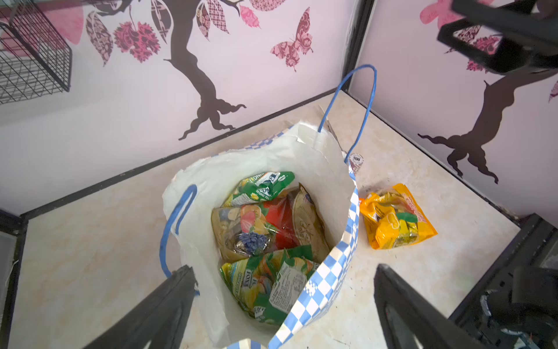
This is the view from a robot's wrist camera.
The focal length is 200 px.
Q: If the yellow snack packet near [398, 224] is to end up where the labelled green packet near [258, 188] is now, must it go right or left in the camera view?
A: left
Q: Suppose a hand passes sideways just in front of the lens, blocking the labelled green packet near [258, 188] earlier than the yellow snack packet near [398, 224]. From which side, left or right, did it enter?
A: left
